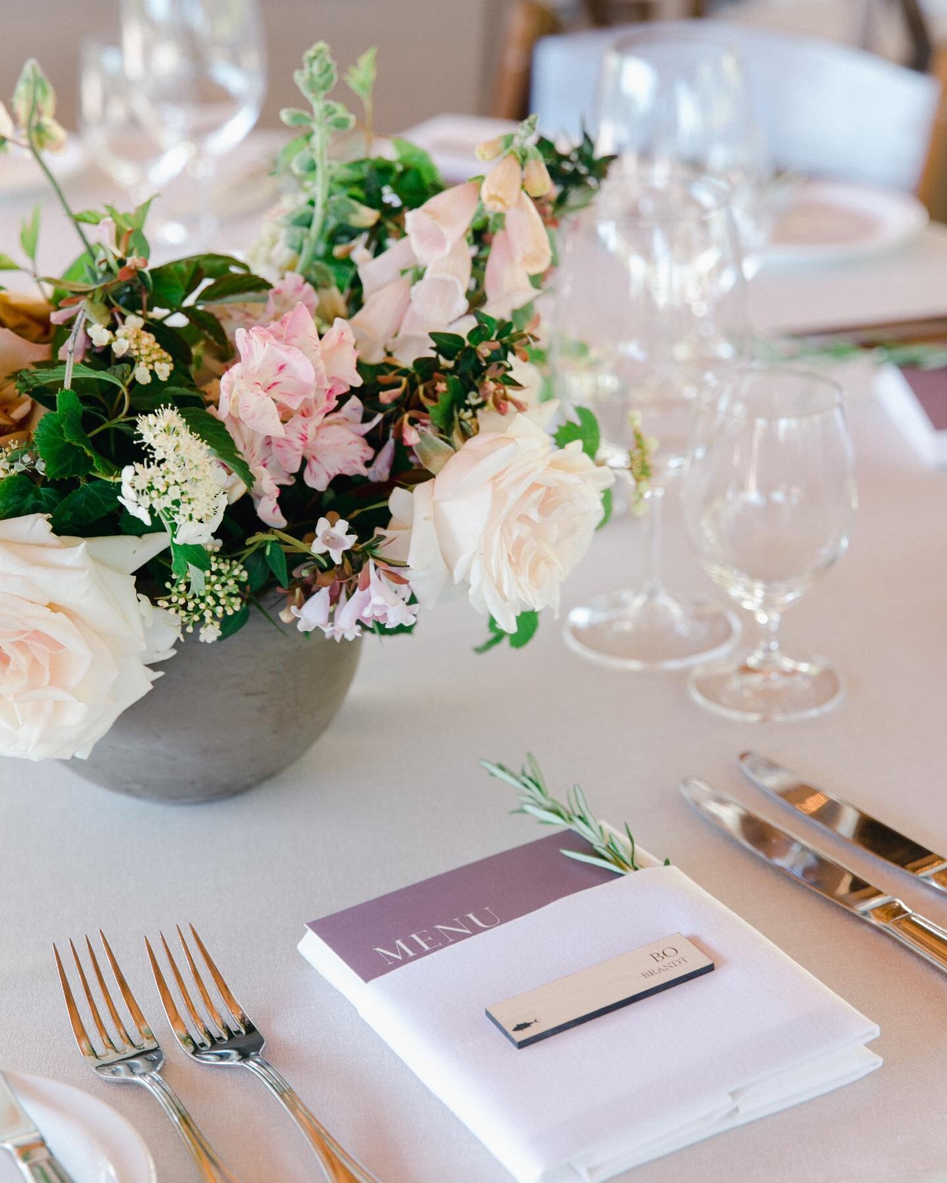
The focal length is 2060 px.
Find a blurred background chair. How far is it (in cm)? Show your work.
Location: (785, 98)
Edges: (533, 59), (934, 123)
Size in the image = sqrt((934 - 533)^2 + (123 - 59)^2) = 406 px
Real size ≈ 33.2 cm
Distance from the camera = focal length * real size / size in the image = 2060 * 33.2 / 406 = 168.5 cm
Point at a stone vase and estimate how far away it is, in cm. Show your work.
Location: (224, 716)
Edges: (94, 782), (359, 645)
Size in the image = sqrt((359 - 94)^2 + (782 - 645)^2) = 298 px
Real size ≈ 11.1 cm
Distance from the camera = focal length * real size / size in the image = 2060 * 11.1 / 298 = 76.7 cm
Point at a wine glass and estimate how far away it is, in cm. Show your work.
Location: (650, 374)
Edges: (646, 668), (650, 183)
Size in the image = sqrt((650 - 646)^2 + (668 - 183)^2) = 485 px
Real size ≈ 21.6 cm
Distance from the camera = focal length * real size / size in the image = 2060 * 21.6 / 485 = 91.7 cm
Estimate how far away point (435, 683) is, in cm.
88.5
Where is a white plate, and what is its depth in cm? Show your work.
Location: (842, 224)
Edges: (771, 238), (923, 208)
Size in the image = sqrt((923 - 771)^2 + (238 - 208)^2) = 155 px
Real size ≈ 10.8 cm
Distance from the camera = focal length * real size / size in the image = 2060 * 10.8 / 155 = 143.5 cm
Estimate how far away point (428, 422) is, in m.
0.731
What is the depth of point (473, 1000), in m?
0.674
